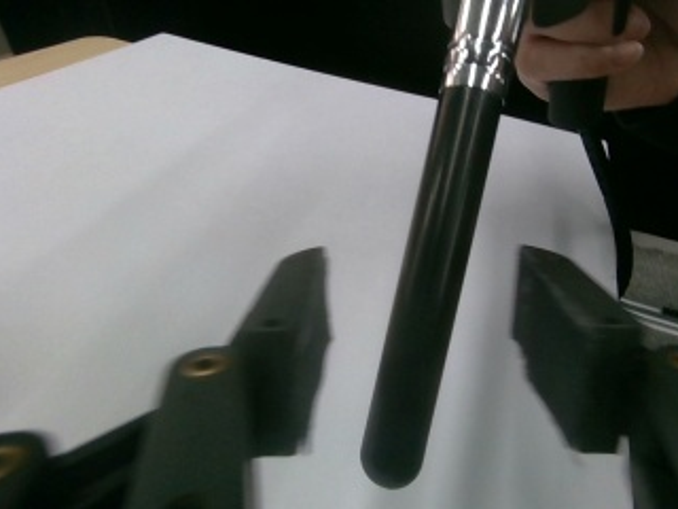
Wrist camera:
(1) Give the depth of the spot at (342, 121) relative to the camera. Give it in inches. Digits only.
Solution: 16.0
(2) Tell me which of the spot at (37, 227) and the spot at (56, 81) sits nearer to the lens.
Solution: spot at (37, 227)
(3) How far from the spot at (28, 427) is the spot at (342, 121), in inches? Digits only.
Solution: 12.3
(4) Give the depth of the spot at (28, 427) relative to the camera. Give it in inches. Digits only.
Solution: 7.3
(5) depth of the spot at (265, 442)
Give it in inches. Digits only.
Solution: 3.0
